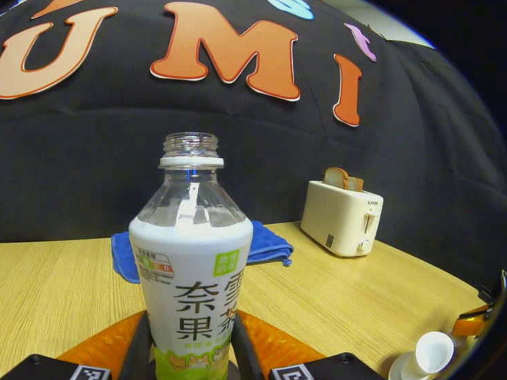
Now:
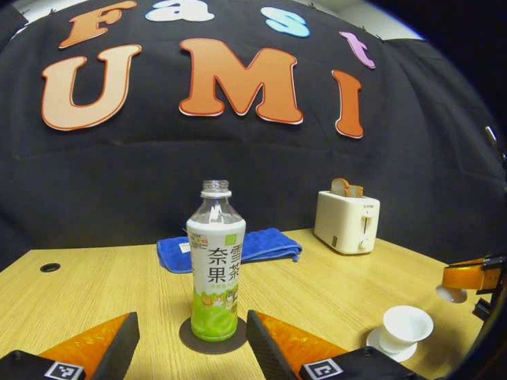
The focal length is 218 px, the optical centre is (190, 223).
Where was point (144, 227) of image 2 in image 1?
[96, 216]
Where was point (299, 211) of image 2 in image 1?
[286, 201]
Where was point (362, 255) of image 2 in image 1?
[360, 258]
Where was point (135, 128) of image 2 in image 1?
[92, 91]
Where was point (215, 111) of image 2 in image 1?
[196, 75]
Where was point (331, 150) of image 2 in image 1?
[326, 137]
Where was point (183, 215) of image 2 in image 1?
[144, 203]
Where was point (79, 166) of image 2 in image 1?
[20, 140]
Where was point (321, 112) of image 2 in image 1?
[320, 93]
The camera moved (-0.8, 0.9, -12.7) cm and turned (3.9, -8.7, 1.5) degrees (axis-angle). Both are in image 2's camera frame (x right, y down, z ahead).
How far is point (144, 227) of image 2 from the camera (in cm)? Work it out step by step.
Same point in image 1: (96, 216)
Lens distortion: too large to triangulate
Depth: about 59.3 cm
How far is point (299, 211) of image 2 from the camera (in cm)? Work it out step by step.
Same point in image 1: (286, 201)
Lens distortion: too large to triangulate
Depth: about 64.1 cm
